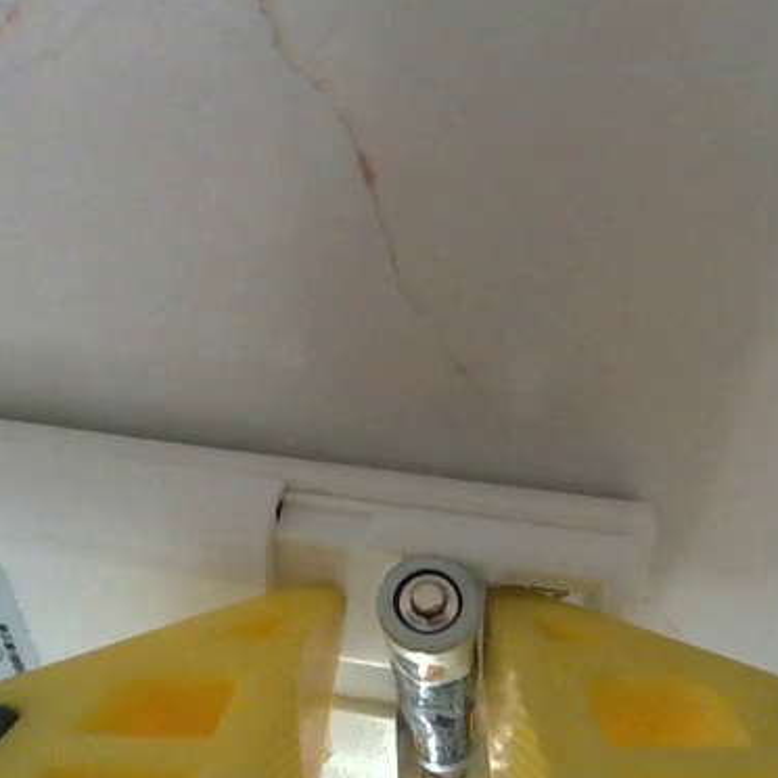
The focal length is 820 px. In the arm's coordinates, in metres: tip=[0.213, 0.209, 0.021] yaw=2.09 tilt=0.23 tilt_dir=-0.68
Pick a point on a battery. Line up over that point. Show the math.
Battery: at (429, 599)
Going straight down, the gripper lands at: (407, 622)
Gap right in the picture ≈ 0.003 m
Gap up in the picture ≈ 0.011 m
Picture right, in the arm's axes = (cos(yaw), sin(yaw)) = (cos(2.09), sin(2.09)) = (-0.496, 0.868)
Picture up, in the arm's axes = (-sin(yaw), cos(yaw)) = (-0.868, -0.496)
Move = gap right * picture right + gap up * picture up = 0.003 * (-0.496, 0.868) + 0.011 * (-0.868, -0.496) = (-0.011, -0.003) m
Goal = tip + move = (0.213, 0.209) + (-0.011, -0.003) = (0.202, 0.206) m
Length of the move = sqrt((-0.011)^2 + (-0.003)^2) = 0.011 m
Lined up to begin with (within 0.02 m)? 0.011 < 0.02, so yes
